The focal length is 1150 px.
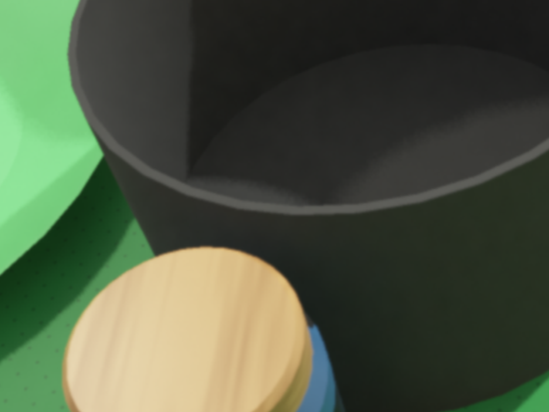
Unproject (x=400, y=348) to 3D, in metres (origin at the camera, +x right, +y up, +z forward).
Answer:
(0.041, -0.046, 0.369)

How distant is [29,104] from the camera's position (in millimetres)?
548

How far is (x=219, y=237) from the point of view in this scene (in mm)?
345

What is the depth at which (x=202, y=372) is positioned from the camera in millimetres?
284

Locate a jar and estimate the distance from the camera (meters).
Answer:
(210, 392), 0.280 meters

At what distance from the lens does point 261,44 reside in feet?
1.654

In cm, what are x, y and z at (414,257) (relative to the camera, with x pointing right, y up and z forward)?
(4.1, -1.5, 33.3)

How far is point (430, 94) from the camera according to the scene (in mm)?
499

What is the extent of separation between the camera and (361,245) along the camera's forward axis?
0.327m

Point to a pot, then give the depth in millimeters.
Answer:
(392,84), 508 millimeters

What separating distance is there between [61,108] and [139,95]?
0.310 ft

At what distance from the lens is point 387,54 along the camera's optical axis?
0.521 m

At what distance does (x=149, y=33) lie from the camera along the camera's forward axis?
1.479 ft
